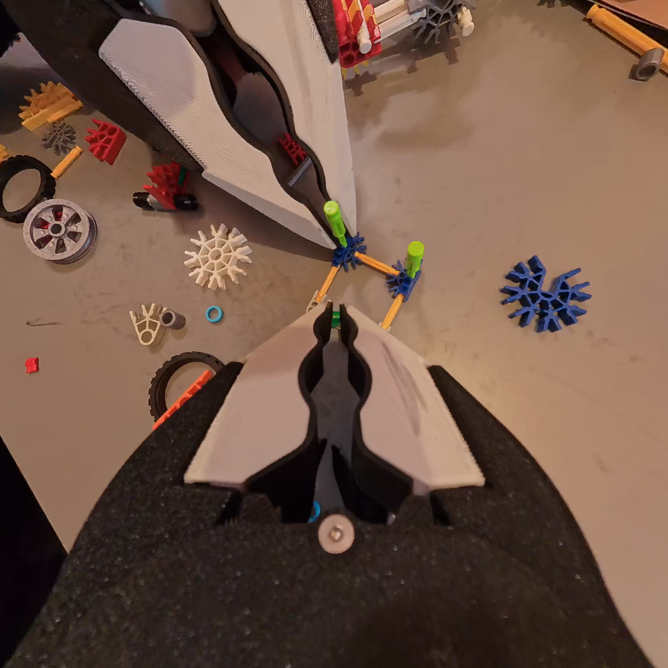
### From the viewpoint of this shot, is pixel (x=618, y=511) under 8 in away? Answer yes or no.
Yes

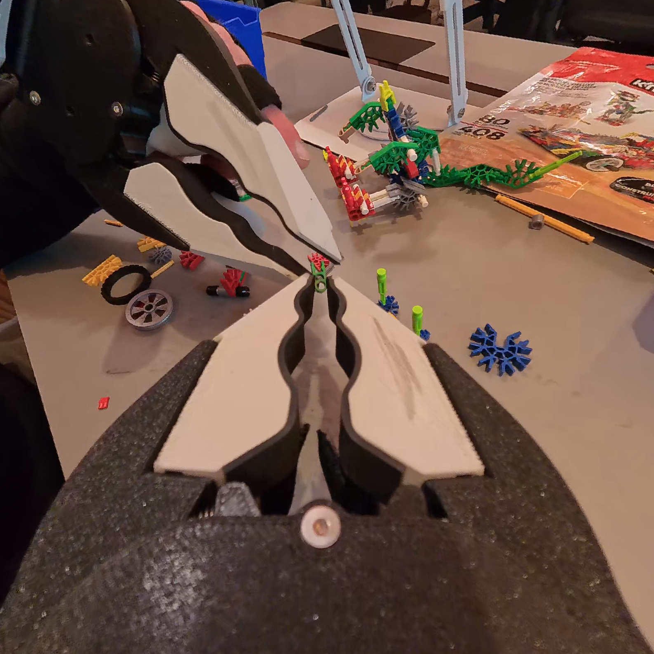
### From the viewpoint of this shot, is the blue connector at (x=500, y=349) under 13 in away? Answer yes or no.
Yes

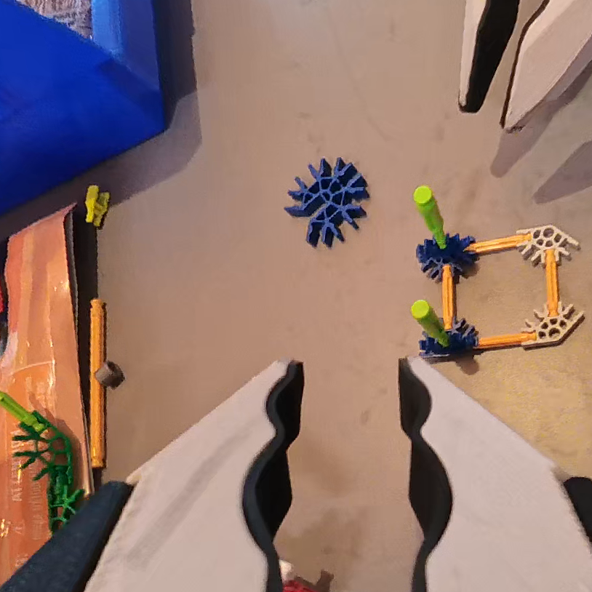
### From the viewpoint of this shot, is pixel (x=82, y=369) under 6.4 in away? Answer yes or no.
No

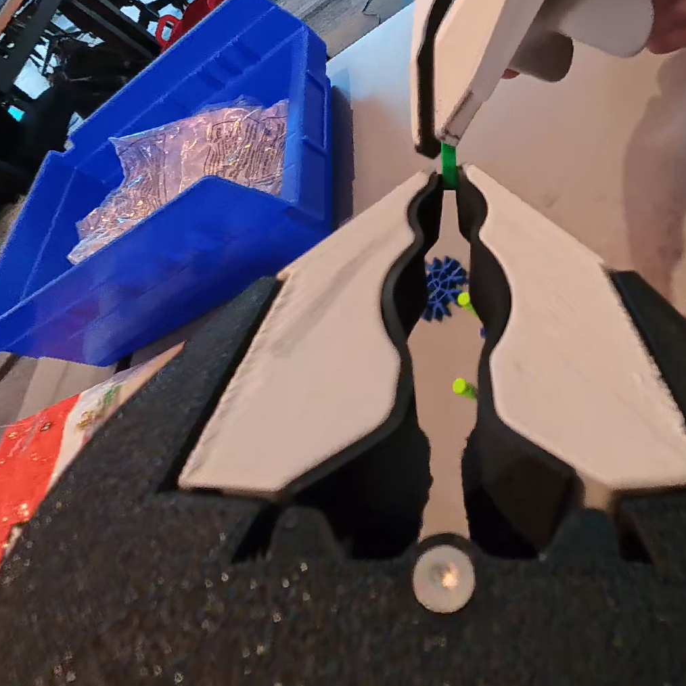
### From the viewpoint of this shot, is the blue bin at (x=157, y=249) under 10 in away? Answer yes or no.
No

